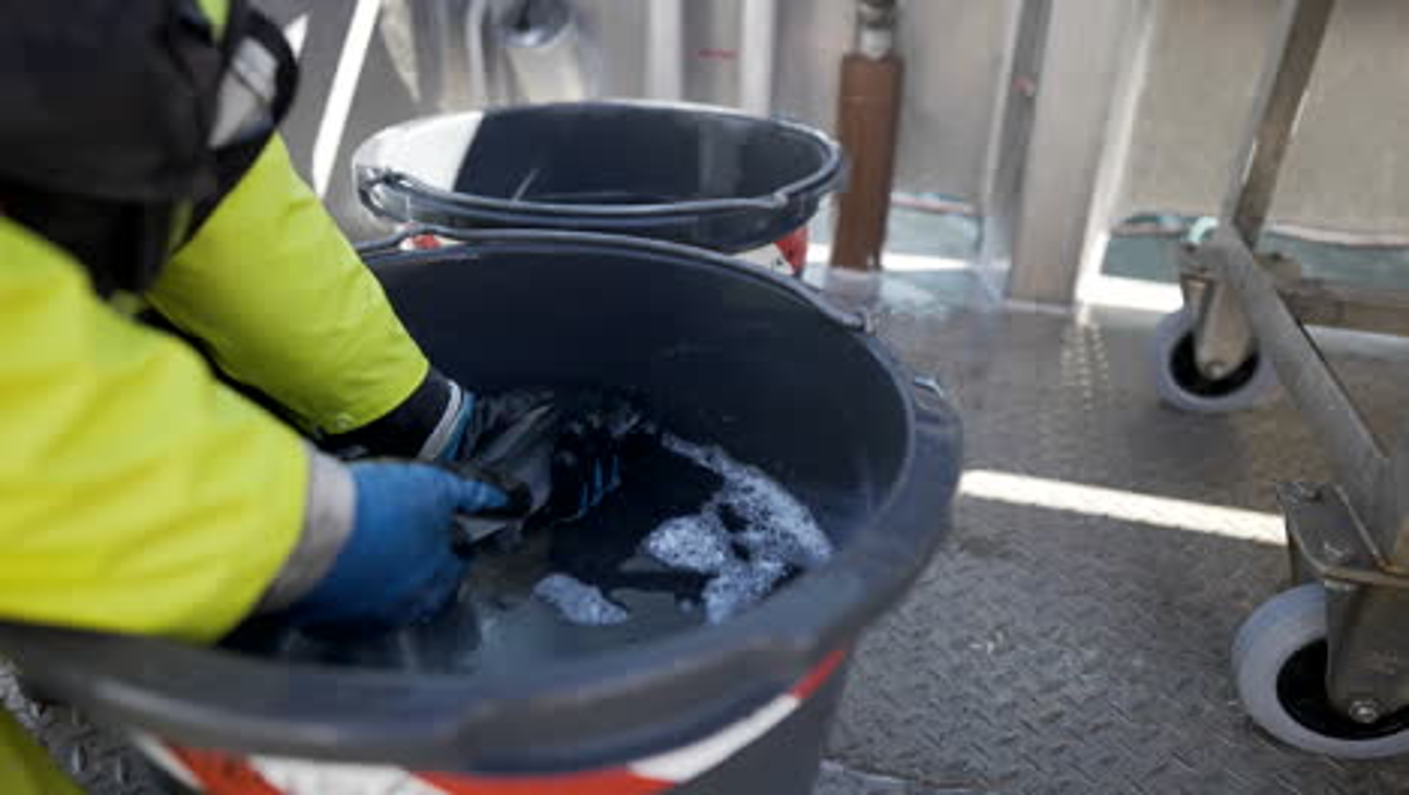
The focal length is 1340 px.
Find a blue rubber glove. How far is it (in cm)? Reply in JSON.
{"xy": [395, 549], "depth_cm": 84.2}
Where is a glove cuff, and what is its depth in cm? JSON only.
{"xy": [314, 534], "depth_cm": 77.4}
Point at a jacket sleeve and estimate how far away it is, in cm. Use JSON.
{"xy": [290, 305], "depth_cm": 97.8}
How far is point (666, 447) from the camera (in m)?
1.311
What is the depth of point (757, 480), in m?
1.277
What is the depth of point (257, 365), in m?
1.007
